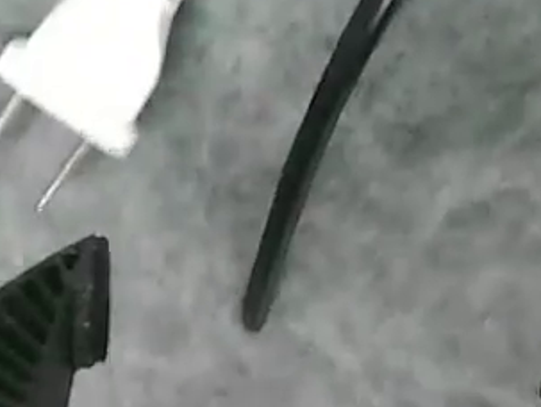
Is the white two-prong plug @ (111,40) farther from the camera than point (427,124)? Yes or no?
no

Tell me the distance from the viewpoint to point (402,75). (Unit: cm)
Its depth is about 14.0 centimetres.

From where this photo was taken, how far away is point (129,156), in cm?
Estimated at 13.7 centimetres.

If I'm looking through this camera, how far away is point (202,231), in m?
I'd estimate 0.145 metres.

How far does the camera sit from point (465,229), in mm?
Estimated at 153 millimetres.

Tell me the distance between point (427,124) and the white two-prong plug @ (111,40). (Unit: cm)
Around 5.8 centimetres.

